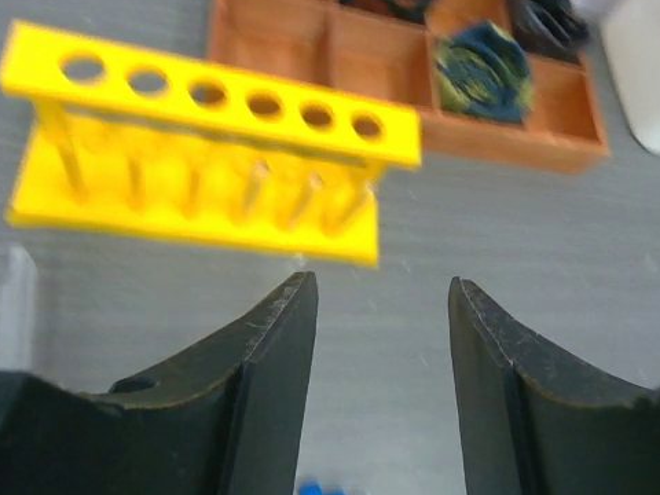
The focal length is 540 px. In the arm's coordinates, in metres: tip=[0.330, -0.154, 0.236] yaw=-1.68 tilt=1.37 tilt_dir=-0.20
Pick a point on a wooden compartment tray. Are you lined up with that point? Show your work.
Wooden compartment tray: at (279, 19)
Going straight down, the gripper lands at: (241, 401)
Offset right in the image ≈ -0.011 m (measured parallel to the ground, though from here the point appears right of the landing spot)
Offset up in the image ≈ 0.285 m
Image right, in the arm's axes = (cos(yaw), sin(yaw)) = (cos(-1.68), sin(-1.68)) = (-0.109, -0.994)
Image up, in the arm's axes = (-sin(yaw), cos(yaw)) = (0.994, -0.109)
Move = offset right · image right + offset up · image up = -0.011 · (-0.109, -0.994) + 0.285 · (0.994, -0.109) = (0.284, -0.020) m
New position = tip + move = (0.330, -0.154) + (0.284, -0.020) = (0.614, -0.174) m
Length of the move = √(0.284² + (-0.020)²) = 0.285 m
Lined up (within 0.02 m)? 0.285 ≥ 0.02, so no
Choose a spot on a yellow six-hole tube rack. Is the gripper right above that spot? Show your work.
Yellow six-hole tube rack: at (212, 146)
Going straight down, the gripper lands at: (241, 401)
Offset right in the image ≈ -0.045 m
Offset up in the image ≈ 0.141 m
Image right, in the arm's axes = (cos(yaw), sin(yaw)) = (cos(-1.68), sin(-1.68)) = (-0.109, -0.994)
Image up, in the arm's axes = (-sin(yaw), cos(yaw)) = (0.994, -0.109)
Move = offset right · image right + offset up · image up = -0.045 · (-0.109, -0.994) + 0.141 · (0.994, -0.109) = (0.145, 0.029) m
New position = tip + move = (0.330, -0.154) + (0.145, 0.029) = (0.475, -0.125) m
Length of the move = √(0.145² + 0.029²) = 0.148 m
Lined up (within 0.02 m)? 0.148 ≥ 0.02, so no
